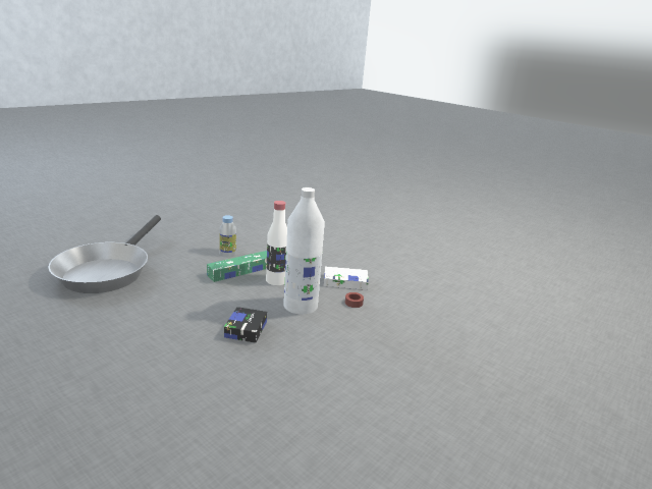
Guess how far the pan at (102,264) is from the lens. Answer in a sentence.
It's roughly 1.34 m from the lens.

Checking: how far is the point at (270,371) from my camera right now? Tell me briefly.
Estimated at 0.99 m.

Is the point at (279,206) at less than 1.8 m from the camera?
Yes.

